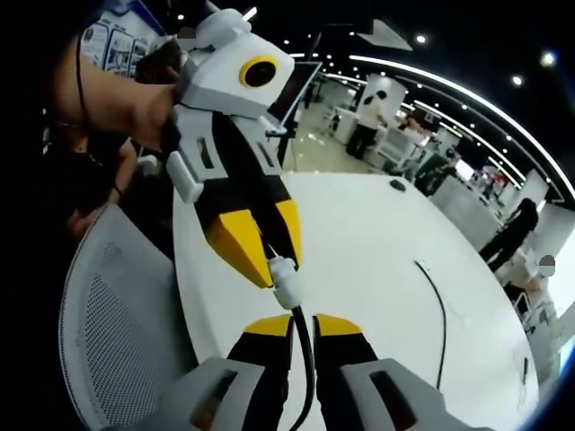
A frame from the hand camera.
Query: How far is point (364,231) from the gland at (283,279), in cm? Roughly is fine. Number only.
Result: 45
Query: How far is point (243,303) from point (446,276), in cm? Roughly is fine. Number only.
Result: 60
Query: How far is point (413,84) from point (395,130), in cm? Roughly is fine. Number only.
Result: 330
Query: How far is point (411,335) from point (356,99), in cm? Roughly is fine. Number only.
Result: 586
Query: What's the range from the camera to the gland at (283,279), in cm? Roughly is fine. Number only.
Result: 10
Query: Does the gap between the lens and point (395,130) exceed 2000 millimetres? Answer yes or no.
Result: Yes
